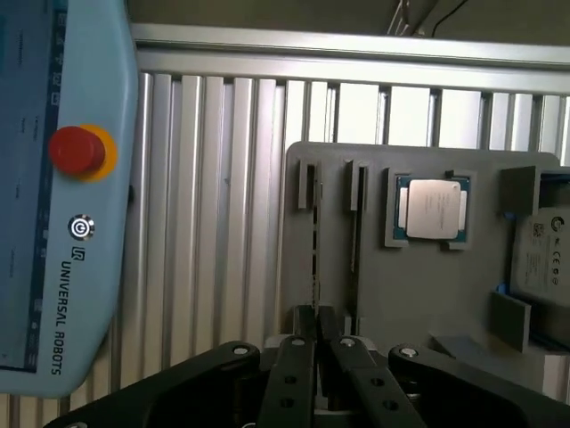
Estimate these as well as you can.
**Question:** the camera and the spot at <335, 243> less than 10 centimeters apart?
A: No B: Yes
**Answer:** A

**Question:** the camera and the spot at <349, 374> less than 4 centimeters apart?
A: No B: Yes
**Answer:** A

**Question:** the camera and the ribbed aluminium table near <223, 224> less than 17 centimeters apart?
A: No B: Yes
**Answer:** A

